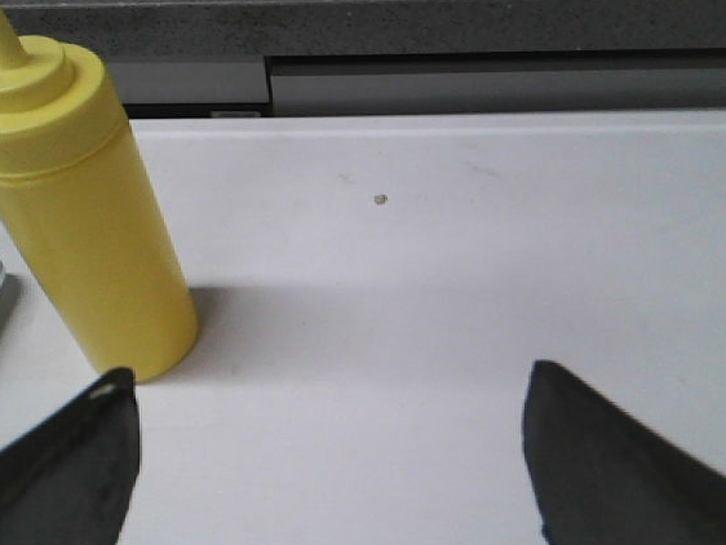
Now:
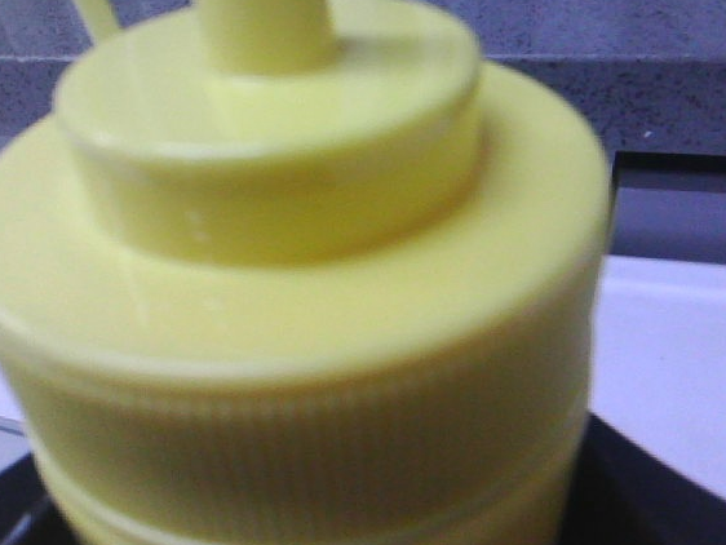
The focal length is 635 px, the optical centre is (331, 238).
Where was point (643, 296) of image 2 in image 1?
[287, 139]
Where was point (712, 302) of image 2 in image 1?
[321, 138]
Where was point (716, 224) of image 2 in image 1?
[327, 94]
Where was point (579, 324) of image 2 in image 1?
[118, 119]
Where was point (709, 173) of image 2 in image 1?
[316, 65]
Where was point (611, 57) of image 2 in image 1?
[242, 2]
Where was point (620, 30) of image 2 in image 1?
out of view
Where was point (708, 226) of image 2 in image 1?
[323, 96]
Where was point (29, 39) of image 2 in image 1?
out of view
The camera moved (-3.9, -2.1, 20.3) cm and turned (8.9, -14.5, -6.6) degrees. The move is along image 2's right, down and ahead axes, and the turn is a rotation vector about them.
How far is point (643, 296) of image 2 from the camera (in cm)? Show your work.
In image 1: (287, 139)
Lens distortion: small
Without the rotation = (287, 139) rotated by (-8.9, 14.5, 6.6) degrees = (455, 243)
Parallax in x = 455 - 643 = -188 px
Pixels from centre = 455 - 331 = 124 px
Depth = (focal length * move right - pixels from centre * move ahead) / parallax = (635 * (-3.9) - 124 * 20.3) / (-188) = (-2476.5 - 2517.2) / (-188) = -4993.7 / (-188) = 26.6 cm
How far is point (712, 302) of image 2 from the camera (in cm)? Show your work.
In image 1: (321, 138)
Lens distortion: small
Without the rotation = (321, 138) rotated by (-8.9, 14.5, 6.6) degrees = (490, 245)
Parallax in x = 490 - 712 = -222 px
Pixels from centre = 490 - 331 = 159 px
Depth = (focal length * move right - pixels from centre * move ahead) / parallax = (635 * (-3.9) - 159 * 20.3) / (-222) = (-2476.5 - 3227.7) / (-222) = -5704.2 / (-222) = 25.7 cm
